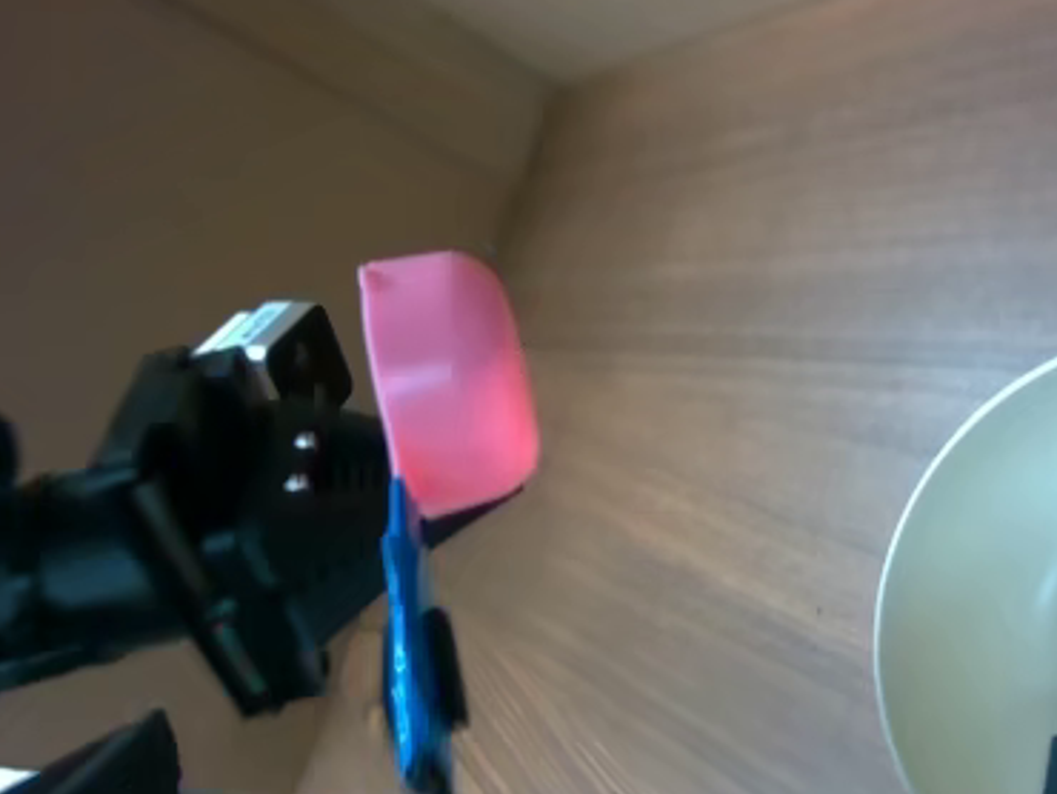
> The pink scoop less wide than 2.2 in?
yes
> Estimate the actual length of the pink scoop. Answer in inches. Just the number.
3
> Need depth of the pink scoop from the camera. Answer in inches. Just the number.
10
